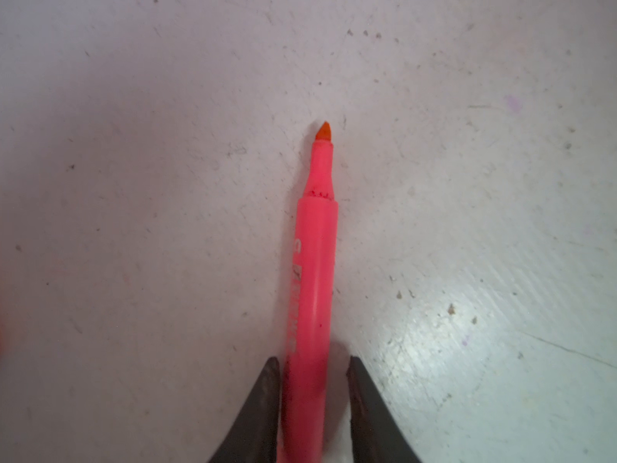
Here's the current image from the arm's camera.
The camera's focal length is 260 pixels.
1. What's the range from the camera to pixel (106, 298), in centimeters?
10.2 centimeters
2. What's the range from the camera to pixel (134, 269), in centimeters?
10.2 centimeters
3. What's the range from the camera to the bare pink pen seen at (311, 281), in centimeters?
8.6 centimeters
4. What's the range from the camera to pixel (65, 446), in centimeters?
10.1 centimeters
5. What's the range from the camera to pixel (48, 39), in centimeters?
10.5 centimeters
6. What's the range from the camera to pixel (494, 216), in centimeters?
9.7 centimeters
